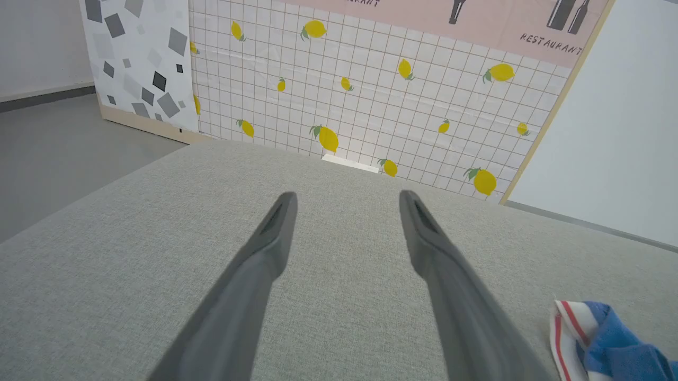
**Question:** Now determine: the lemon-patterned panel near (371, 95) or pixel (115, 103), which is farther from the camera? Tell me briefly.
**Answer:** Pixel (115, 103) is more distant.

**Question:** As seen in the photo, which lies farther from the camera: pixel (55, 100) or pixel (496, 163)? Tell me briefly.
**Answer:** Pixel (55, 100), it's more distant.

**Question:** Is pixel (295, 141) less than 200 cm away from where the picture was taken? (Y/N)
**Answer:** Y

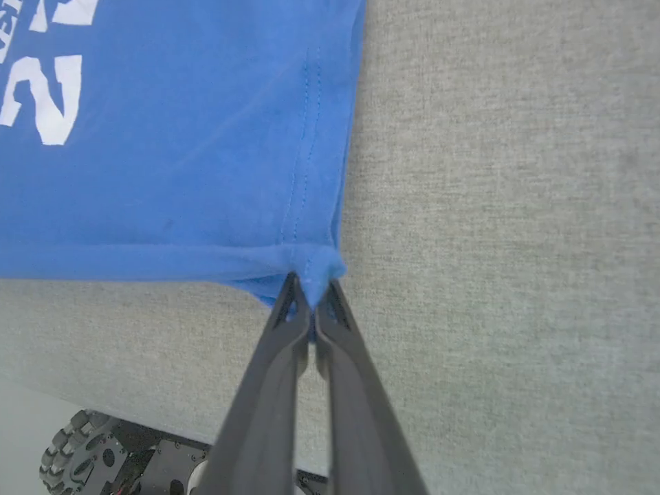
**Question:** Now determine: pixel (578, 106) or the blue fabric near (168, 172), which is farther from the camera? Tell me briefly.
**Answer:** The blue fabric near (168, 172) is more distant.

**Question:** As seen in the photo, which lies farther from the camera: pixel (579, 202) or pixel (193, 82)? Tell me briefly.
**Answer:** Pixel (193, 82), it's more distant.

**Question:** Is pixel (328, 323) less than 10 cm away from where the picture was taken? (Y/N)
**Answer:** Y

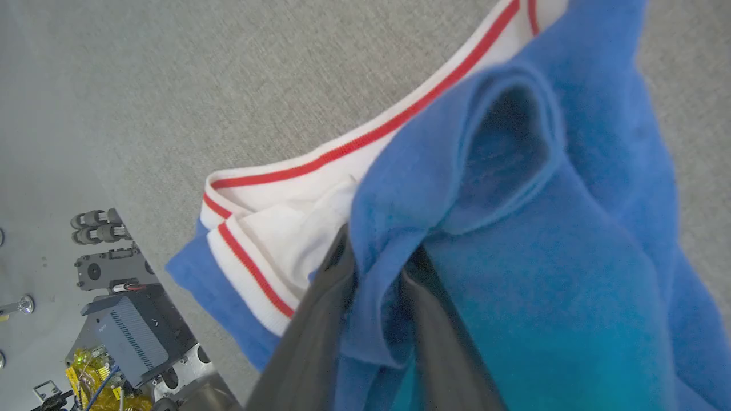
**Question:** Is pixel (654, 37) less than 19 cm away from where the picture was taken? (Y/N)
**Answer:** Y

